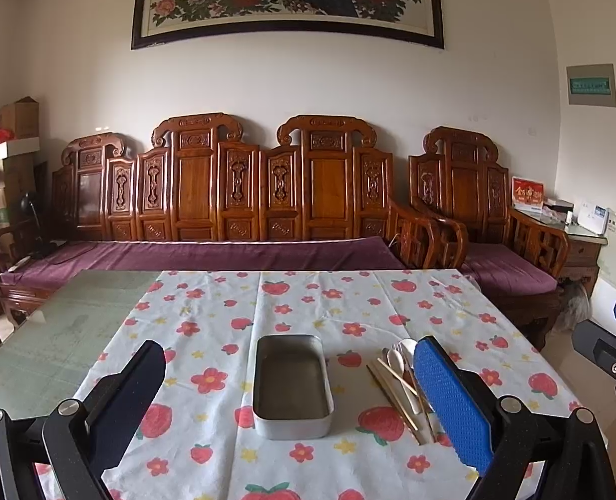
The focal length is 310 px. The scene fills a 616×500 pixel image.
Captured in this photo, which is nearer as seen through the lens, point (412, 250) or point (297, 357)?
point (297, 357)

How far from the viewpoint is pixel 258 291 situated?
0.851m

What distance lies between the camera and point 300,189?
157.9 centimetres

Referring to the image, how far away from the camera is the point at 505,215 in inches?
64.09

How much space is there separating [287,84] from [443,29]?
103.6cm

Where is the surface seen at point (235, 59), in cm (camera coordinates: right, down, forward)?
(-37.8, -103.8, 141.2)

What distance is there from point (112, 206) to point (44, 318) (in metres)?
1.090

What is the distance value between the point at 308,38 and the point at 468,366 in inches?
65.15

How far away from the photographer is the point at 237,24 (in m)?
1.323

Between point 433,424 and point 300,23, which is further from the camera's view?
point 300,23

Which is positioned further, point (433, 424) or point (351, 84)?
point (351, 84)

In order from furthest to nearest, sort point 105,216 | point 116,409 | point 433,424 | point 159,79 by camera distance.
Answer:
point 105,216, point 159,79, point 433,424, point 116,409

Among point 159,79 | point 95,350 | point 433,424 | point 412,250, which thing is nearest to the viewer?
point 433,424

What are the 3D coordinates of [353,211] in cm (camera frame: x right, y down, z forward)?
(24.2, -20.2, 160.3)

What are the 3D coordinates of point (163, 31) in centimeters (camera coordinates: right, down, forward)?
(-80.3, -126.2, 129.1)

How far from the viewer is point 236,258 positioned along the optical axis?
53.05 inches

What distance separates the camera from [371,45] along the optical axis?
1410mm

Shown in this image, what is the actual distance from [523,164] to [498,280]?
42.67 inches

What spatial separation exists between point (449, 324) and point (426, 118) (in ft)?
4.282

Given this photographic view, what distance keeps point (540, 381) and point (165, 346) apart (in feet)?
2.730

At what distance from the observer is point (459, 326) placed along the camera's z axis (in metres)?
0.699

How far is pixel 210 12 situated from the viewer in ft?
4.195

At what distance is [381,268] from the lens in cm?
126.9
